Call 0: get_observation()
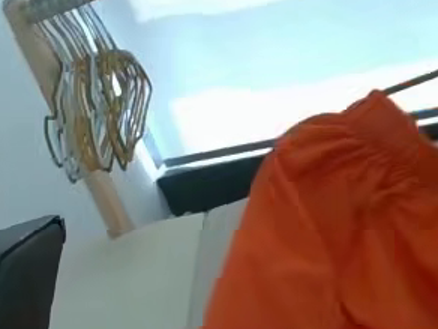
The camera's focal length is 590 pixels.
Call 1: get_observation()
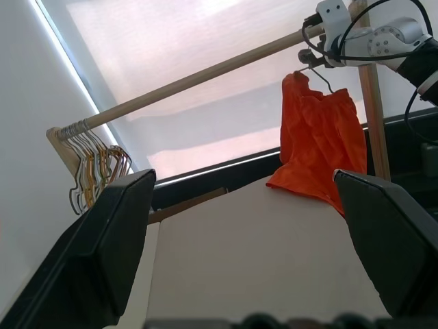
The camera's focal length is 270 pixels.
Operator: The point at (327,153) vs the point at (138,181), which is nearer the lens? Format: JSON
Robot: {"value": "point at (138,181)"}
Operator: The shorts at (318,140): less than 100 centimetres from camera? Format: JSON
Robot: {"value": true}
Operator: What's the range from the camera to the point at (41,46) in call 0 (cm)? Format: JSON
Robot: {"value_cm": 71}
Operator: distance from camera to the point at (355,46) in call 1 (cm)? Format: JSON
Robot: {"value_cm": 42}
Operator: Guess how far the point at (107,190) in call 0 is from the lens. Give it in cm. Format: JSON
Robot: {"value_cm": 74}
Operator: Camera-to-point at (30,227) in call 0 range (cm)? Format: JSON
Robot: {"value_cm": 9}
